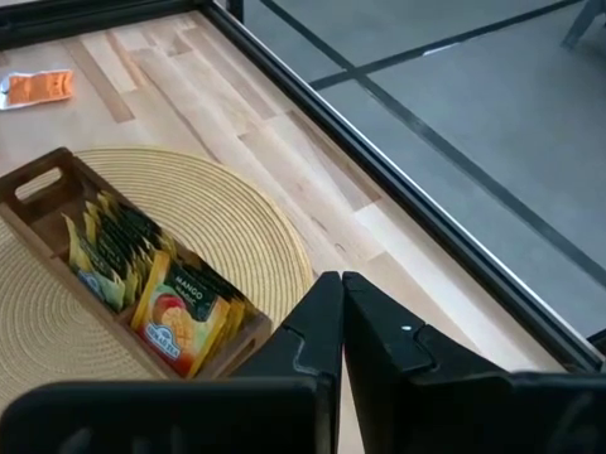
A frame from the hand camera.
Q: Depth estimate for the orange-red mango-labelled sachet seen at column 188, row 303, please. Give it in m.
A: 0.276 m.
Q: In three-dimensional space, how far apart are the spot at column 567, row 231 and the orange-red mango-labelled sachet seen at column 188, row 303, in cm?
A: 175.2 cm.
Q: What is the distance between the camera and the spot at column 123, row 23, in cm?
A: 60.1 cm.
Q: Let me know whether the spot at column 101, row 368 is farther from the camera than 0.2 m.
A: Yes.
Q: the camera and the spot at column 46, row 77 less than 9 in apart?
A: No.
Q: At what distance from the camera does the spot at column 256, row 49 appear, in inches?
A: 22.9 in.
